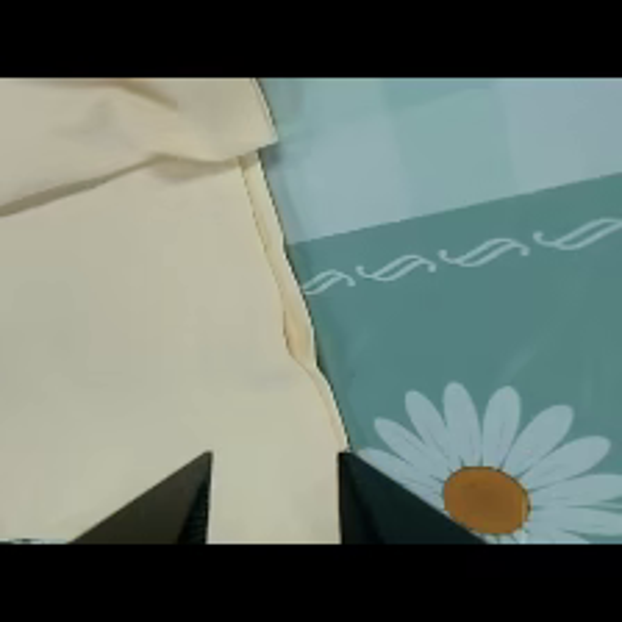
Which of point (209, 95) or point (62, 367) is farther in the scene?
point (62, 367)

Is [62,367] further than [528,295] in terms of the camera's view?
Yes

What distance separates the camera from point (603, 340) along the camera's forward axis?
260 mm

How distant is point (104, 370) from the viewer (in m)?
0.38

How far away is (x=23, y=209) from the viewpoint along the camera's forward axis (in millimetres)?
352

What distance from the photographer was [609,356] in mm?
262

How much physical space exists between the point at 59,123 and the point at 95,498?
0.785 feet

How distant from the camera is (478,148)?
24.6 centimetres

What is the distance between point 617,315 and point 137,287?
0.23 m

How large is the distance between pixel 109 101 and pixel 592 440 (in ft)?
0.88

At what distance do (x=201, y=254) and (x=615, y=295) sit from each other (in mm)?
185

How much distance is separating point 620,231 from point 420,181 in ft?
0.25

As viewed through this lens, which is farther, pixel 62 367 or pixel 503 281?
pixel 62 367

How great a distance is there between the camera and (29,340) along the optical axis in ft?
1.30

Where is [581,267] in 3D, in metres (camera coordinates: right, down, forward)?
(0.122, -0.031, 0.251)

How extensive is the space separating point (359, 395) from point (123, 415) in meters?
0.15

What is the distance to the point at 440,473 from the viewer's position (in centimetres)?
32.0

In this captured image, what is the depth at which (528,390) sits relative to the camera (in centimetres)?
28.2

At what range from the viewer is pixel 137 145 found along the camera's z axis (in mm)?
305

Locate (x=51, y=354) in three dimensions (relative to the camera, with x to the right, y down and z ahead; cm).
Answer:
(-13.5, 0.5, 39.3)

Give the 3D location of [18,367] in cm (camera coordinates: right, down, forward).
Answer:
(-16.1, 1.4, 40.8)
